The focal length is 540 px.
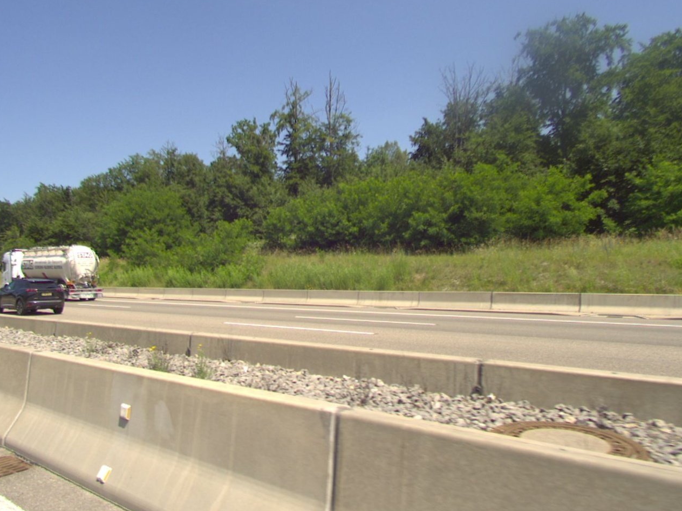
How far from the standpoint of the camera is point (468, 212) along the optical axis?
1519 inches

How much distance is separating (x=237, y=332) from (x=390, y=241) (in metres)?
28.3

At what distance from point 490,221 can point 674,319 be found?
19744mm

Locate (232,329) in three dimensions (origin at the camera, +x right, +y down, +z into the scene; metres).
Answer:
(-3.31, 2.18, 16.13)

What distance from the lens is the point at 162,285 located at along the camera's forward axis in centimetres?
4521

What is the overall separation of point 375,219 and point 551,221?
1282cm

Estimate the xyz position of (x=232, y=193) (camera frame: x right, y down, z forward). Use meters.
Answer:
(-13.10, -7.26, 63.90)

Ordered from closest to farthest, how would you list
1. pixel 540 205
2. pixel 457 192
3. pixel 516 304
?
1. pixel 516 304
2. pixel 540 205
3. pixel 457 192

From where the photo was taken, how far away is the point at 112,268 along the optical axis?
35.2 metres

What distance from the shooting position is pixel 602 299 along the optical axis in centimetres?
2170

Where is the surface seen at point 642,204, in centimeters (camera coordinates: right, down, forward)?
(1853, -305, 3550)

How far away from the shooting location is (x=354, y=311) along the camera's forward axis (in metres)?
25.4

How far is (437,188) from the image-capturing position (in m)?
40.0

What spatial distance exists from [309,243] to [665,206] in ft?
82.9

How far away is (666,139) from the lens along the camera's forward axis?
127 ft

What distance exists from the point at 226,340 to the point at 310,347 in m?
2.56

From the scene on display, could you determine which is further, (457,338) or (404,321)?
(404,321)

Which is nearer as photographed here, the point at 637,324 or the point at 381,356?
the point at 381,356

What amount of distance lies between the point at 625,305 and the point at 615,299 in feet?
1.27

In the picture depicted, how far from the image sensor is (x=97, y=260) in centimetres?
3400

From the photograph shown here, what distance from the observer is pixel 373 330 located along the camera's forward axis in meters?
15.6

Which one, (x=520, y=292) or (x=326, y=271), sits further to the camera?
(x=326, y=271)

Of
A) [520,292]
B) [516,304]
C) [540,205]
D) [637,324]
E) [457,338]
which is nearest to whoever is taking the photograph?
[457,338]
